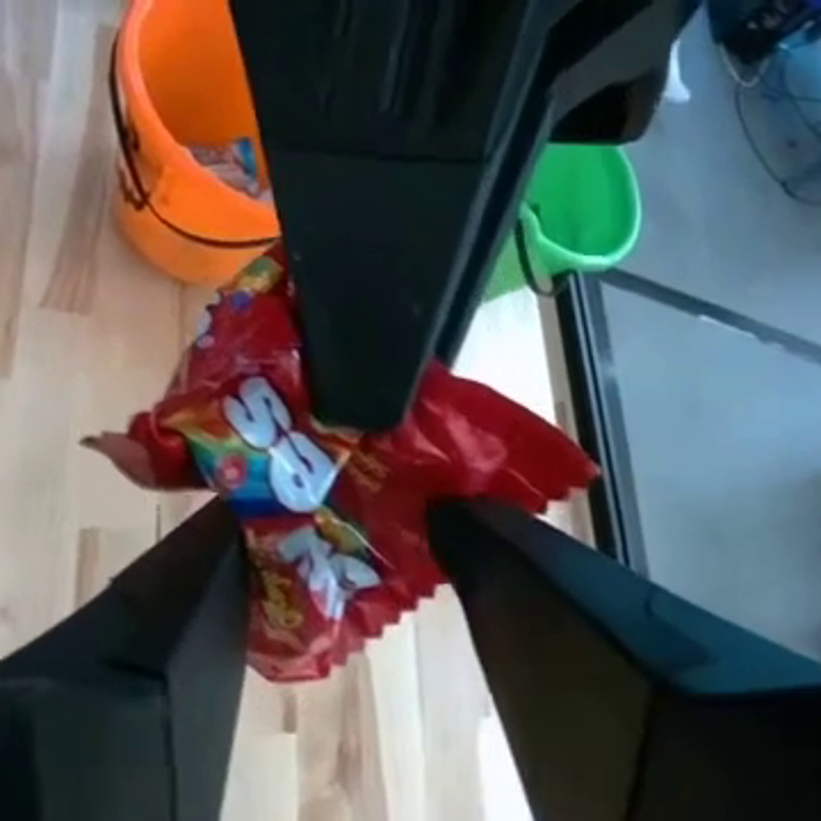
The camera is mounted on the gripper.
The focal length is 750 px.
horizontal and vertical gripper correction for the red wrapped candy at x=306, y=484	Left by 0.010 m, up by 0.011 m
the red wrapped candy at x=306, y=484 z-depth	0.100 m
